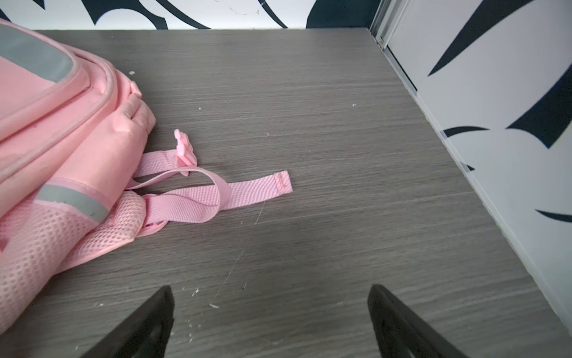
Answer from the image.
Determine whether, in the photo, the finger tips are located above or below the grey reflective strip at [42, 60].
Below
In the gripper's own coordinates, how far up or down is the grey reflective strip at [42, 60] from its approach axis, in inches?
Up by 3.8 in
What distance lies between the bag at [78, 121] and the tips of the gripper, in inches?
~7.5 in
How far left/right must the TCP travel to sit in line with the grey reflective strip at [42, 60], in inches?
Left by 7.7 in
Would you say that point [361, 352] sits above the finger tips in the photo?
No
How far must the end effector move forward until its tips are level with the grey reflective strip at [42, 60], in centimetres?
~13.6 cm
